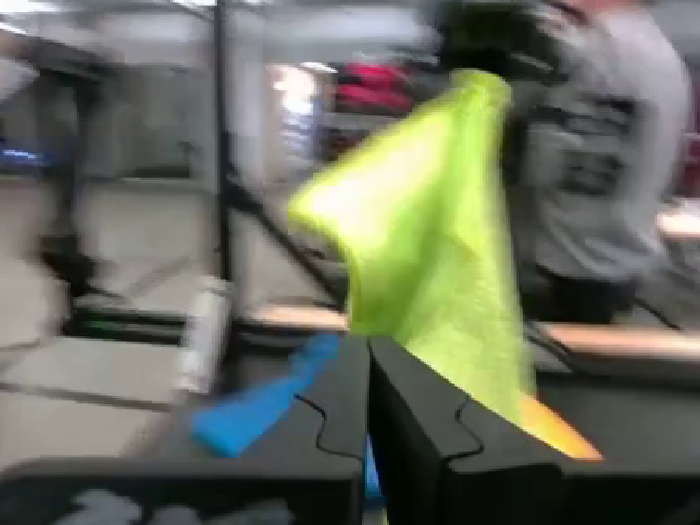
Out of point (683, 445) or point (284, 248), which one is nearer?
point (683, 445)

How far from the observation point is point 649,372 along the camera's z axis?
630 mm

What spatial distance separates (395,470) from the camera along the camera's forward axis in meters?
0.080

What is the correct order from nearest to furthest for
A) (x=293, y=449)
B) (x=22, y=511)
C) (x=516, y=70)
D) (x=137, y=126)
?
1. (x=22, y=511)
2. (x=293, y=449)
3. (x=516, y=70)
4. (x=137, y=126)

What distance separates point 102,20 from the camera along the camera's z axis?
13.532 feet

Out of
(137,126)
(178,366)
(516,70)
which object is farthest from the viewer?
(137,126)

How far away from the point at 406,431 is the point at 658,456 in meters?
0.527

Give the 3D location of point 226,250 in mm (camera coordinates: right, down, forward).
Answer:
(-159, -16, 636)

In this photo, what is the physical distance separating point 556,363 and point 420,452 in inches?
25.00

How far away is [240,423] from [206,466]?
1.613 ft

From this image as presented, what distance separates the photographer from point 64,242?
65.2 cm

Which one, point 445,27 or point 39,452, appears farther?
point 39,452

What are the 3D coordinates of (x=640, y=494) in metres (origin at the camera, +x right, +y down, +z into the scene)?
(0.020, 0.016, 0.036)

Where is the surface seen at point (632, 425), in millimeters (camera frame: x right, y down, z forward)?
(293, 169, 538)

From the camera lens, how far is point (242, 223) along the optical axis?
66.5cm

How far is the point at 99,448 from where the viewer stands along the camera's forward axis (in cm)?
46.1

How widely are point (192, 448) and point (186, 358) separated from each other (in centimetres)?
17.6

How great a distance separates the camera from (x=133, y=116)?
435.6cm

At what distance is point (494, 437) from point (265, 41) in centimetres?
460.8

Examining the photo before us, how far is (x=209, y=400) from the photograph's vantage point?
543mm

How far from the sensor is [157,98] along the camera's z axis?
4.297 meters

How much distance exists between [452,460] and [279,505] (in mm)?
29
